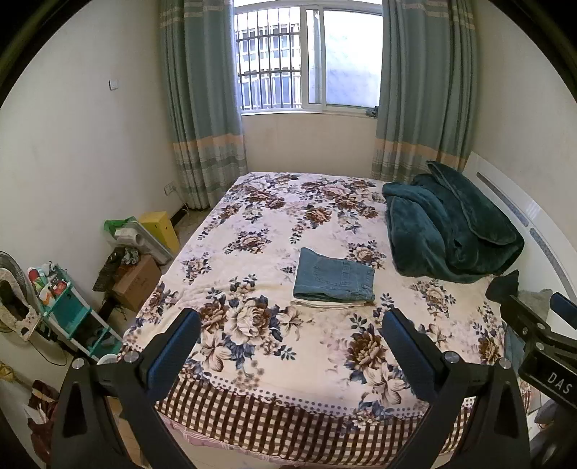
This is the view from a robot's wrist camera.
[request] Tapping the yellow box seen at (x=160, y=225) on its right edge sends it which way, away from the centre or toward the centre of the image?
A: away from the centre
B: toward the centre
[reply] A
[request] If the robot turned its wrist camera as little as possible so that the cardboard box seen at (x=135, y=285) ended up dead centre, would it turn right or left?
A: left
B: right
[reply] A
